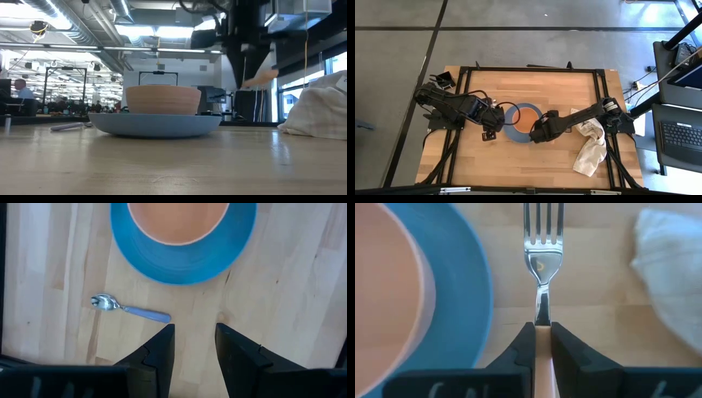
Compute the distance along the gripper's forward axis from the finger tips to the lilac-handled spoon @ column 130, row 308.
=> Estimated 9.4 inches.
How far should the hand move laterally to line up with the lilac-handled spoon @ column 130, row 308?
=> Looks like 4.1 inches to the left.
